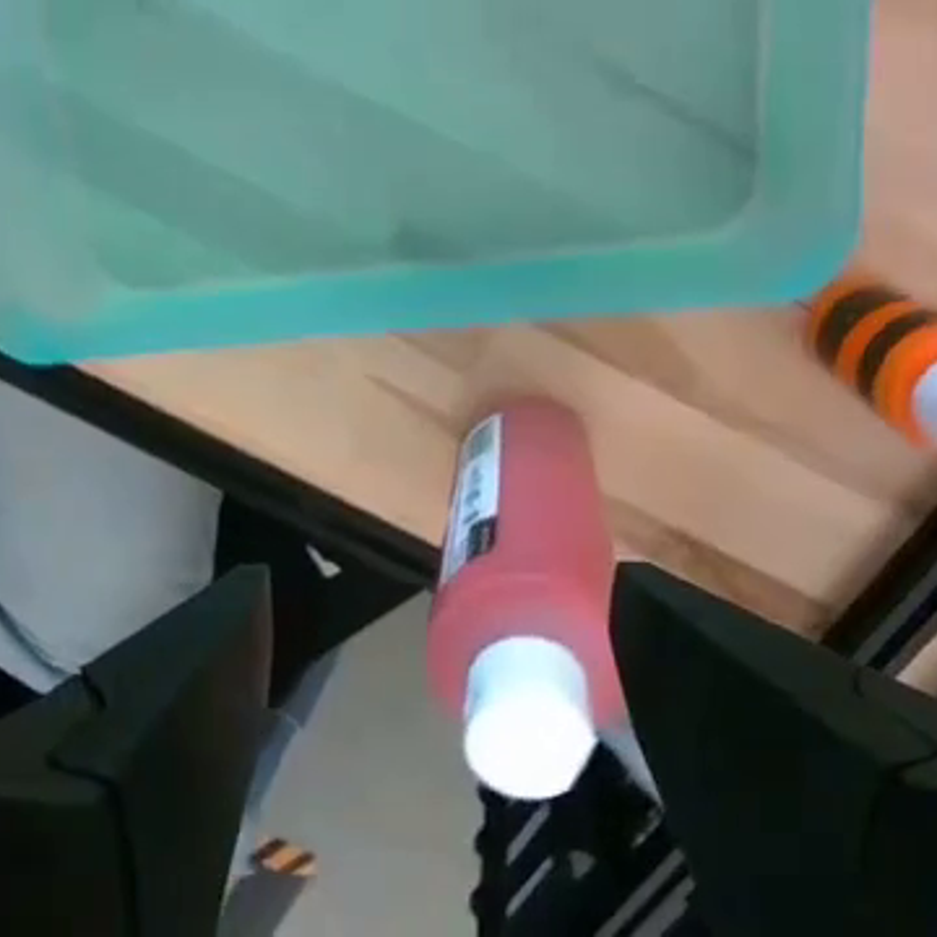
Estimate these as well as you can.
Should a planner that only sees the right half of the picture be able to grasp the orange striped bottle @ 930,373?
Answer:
Yes.
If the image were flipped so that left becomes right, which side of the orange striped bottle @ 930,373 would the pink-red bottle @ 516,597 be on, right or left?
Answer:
Right.
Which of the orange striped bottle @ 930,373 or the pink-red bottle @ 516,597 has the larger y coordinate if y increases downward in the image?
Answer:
The pink-red bottle.
